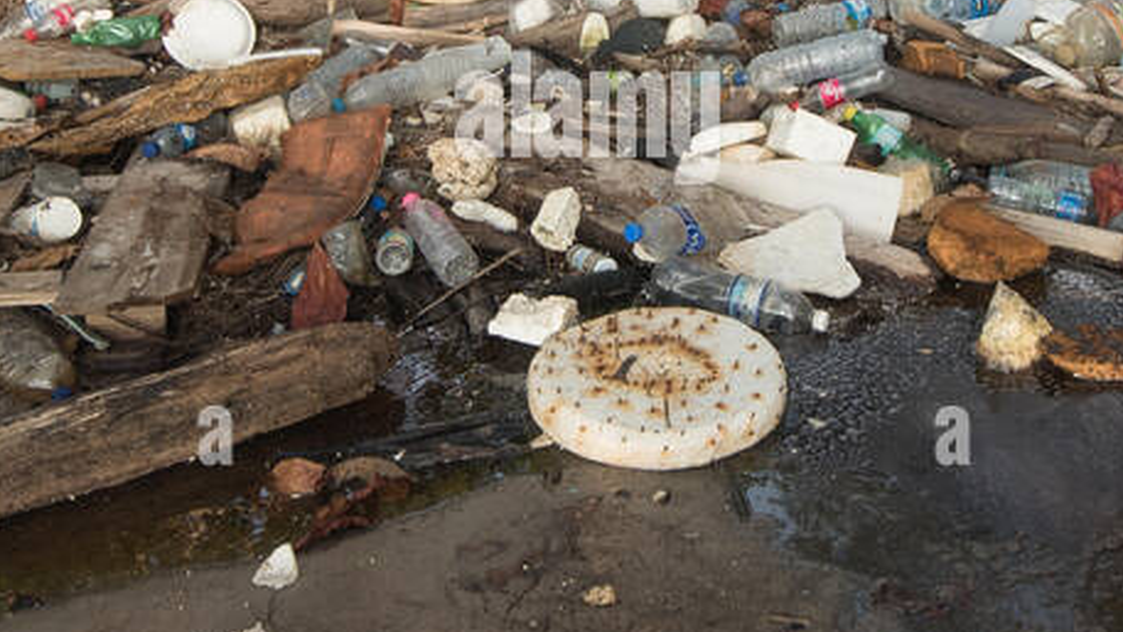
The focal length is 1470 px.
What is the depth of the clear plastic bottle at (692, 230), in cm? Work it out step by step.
Edge pixels: (642, 261), (781, 218)
True span ≈ 36.1 cm
Apparent span = √((781 − 642)² + (261 − 218)²) = 145 px
Distance from the camera = focal length × true span / apparent span = 1470 × 36.1 / 145 = 366.0 cm
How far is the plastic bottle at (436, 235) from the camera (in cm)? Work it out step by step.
Edge pixels: (404, 195), (471, 283)
True span ≈ 26.9 cm
Apparent span = √((471 − 404)² + (283 − 195)²) = 111 px
Distance from the camera = focal length × true span / apparent span = 1470 × 26.9 / 111 = 356.2 cm
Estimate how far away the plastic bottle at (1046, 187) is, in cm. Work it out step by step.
Edge pixels: (987, 180), (1093, 197)
True span ≈ 27.1 cm
Apparent span = √((1093 − 987)² + (197 − 180)²) = 107 px
Distance from the camera = focal length × true span / apparent span = 1470 × 27.1 / 107 = 372.3 cm
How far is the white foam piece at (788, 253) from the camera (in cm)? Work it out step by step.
Edge pixels: (717, 256), (849, 256)
True span ≈ 31.4 cm
Apparent span = 849 − 717 = 132 px
Distance from the camera = focal length × true span / apparent span = 1470 × 31.4 / 132 = 349.7 cm
